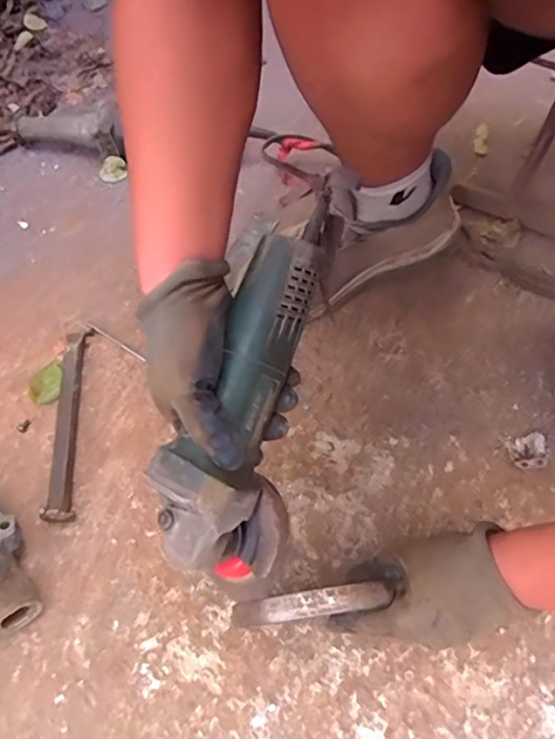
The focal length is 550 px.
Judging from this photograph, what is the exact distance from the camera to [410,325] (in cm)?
71.1

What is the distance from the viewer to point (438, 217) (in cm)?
67.6

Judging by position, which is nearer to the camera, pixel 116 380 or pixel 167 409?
pixel 167 409

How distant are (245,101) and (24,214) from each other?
51.0cm

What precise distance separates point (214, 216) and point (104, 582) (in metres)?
0.404

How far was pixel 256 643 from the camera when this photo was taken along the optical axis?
560mm

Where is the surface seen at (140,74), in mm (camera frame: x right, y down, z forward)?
(-90, -193, 359)

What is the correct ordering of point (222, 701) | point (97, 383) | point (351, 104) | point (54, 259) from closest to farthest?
point (351, 104) < point (222, 701) < point (97, 383) < point (54, 259)

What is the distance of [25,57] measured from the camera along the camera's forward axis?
92.3 centimetres

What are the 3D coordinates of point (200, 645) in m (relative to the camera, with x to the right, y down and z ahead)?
(-0.078, 0.280, 0.558)

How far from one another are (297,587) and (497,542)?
0.734 feet

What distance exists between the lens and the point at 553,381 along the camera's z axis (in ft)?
2.239

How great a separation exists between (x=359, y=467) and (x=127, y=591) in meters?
0.285

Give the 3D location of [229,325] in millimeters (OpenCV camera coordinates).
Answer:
(-35, -33, 410)

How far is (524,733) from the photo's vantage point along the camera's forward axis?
53.2cm

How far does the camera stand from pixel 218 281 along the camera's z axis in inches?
16.30

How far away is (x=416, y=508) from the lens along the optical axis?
2.028 ft

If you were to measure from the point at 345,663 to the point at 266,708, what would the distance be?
0.286 feet

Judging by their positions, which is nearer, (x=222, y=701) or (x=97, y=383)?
(x=222, y=701)

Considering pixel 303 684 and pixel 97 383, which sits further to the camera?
pixel 97 383

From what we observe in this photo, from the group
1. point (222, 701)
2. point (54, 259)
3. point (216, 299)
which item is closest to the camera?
point (216, 299)

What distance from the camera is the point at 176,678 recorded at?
1.789ft

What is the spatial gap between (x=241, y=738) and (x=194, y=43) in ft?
1.938
